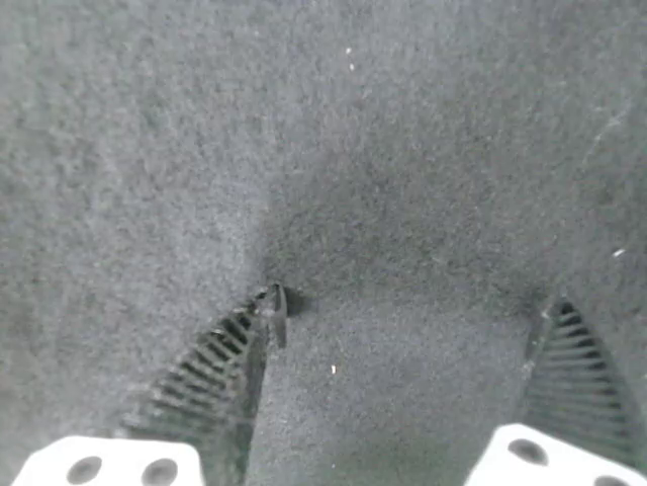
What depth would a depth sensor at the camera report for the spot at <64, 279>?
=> 11.7 centimetres
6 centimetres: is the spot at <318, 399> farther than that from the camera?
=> yes
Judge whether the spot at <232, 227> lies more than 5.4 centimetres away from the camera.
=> yes
